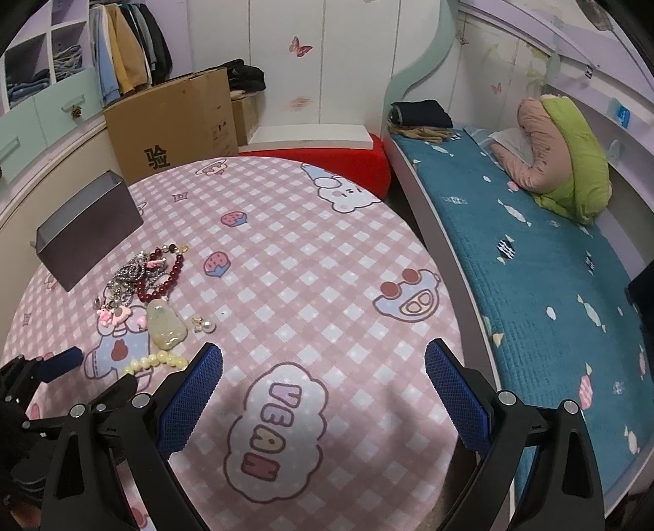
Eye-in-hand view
Question: Figure out whether the surface at (345, 266) or the surface at (415, 378) is nearer the camera.
1. the surface at (415, 378) 2. the surface at (345, 266)
Answer: 1

Question: What's the depth of the surface at (456, 468) in this frame?
1. 0.18 m 2. 0.11 m
Answer: 2

Question: Which is further off, the surface at (353, 337) or the surface at (423, 228)?
1. the surface at (423, 228) 2. the surface at (353, 337)
Answer: 1

Question: Identify whichever of the surface at (188, 146) and the surface at (228, 457) lies farther from the camera.
1. the surface at (188, 146) 2. the surface at (228, 457)
Answer: 1

